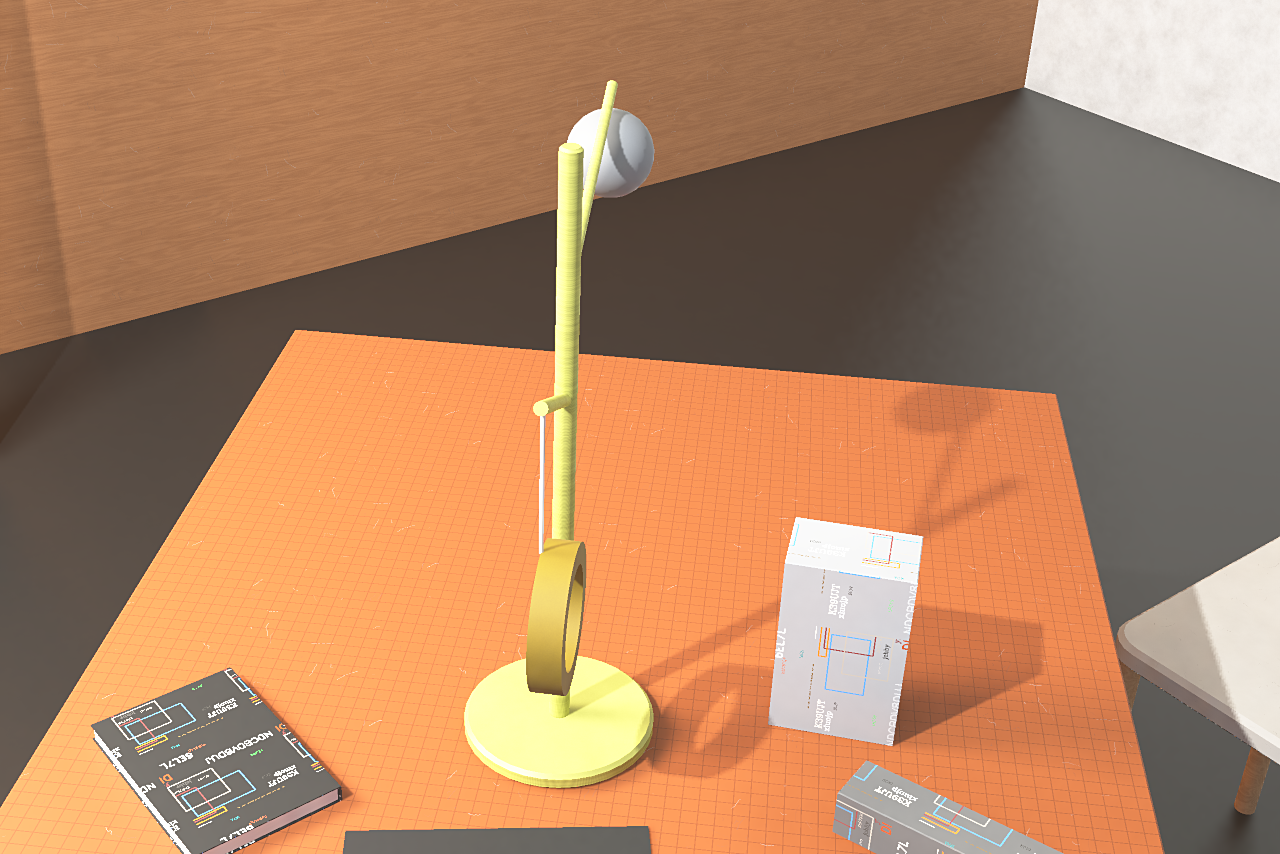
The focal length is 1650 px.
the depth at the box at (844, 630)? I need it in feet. 4.2
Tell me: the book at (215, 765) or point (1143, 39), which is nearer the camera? book at (215, 765)
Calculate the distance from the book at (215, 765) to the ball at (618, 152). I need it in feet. 1.8
